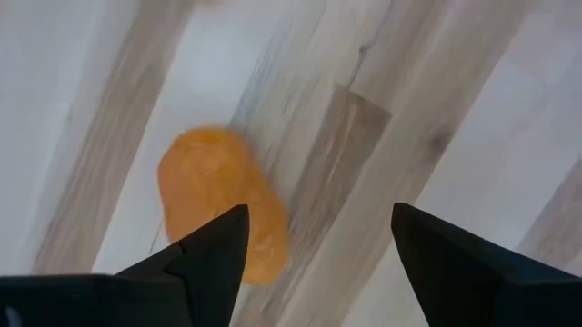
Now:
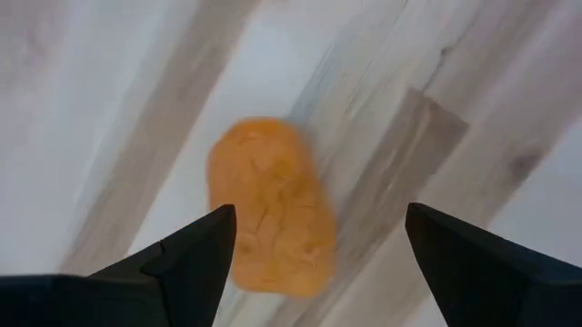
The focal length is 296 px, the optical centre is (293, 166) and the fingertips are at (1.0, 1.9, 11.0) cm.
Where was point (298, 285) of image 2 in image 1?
[257, 273]
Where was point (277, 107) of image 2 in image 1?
[220, 115]
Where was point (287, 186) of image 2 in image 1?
[232, 188]
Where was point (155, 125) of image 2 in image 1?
[103, 140]
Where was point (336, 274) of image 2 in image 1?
[294, 259]
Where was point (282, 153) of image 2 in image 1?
[226, 159]
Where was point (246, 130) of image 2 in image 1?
[191, 141]
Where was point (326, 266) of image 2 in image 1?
[284, 253]
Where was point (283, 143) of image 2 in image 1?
[226, 150]
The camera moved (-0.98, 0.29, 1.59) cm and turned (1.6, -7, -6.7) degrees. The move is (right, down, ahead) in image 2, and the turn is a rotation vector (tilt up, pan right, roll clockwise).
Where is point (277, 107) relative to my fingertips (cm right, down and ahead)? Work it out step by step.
In image 1: (220, 115)
Lens distortion: small
Without the rotation = (220, 115) rotated by (-1.6, 7, 6.7) degrees = (263, 119)
Parallax in x = 263 - 277 = -14 px
Pixels from centre = 263 - 293 = -30 px
Depth = (focal length * move right - pixels from centre * move ahead) / parallax = (296 * (-0.98) - (-30) * 1.59) / (-14) = (-290.08 - (-47.7)) / (-14) = -242.38 / (-14) = 17.3 cm
Right of the camera = (x - centre x) * depth / focal length = (277 - 293) * 17.3 / 296 = -0.9 cm
Down from the camera = (y - centre y) * depth / focal length = (107 - 166) * 17.3 / 296 = -3.4 cm
From the fingertips = (right, down, depth) - fingertips = (-0.9, -3.4, 17.3) - (1.0, 1.9, 11.0) = (-1.9, -5.3, 6.3) cm
Between the fingers? no
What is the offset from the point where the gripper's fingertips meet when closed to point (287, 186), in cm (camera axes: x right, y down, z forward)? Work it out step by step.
In image 1: (232, 188)
Lens distortion: small
Without the rotation = (232, 188) rotated by (-1.6, 7, 6.7) degrees = (266, 191)
Parallax in x = 266 - 287 = -21 px
Pixels from centre = 266 - 293 = -27 px
Depth = (focal length * move right - pixels from centre * move ahead) / parallax = (296 * (-0.98) - (-27) * 1.59) / (-21) = (-290.08 - (-42.93)) / (-21) = -247.15 / (-21) = 11.8 cm
Right of the camera = (x - centre x) * depth / focal length = (287 - 293) * 11.8 / 296 = -0.2 cm
Down from the camera = (y - centre y) * depth / focal length = (186 - 166) * 11.8 / 296 = 0.8 cm
From the fingertips = (right, down, depth) - fingertips = (-0.2, 0.8, 11.8) - (1.0, 1.9, 11.0) = (-1.2, -1.1, 0.8) cm
Between the fingers? maybe
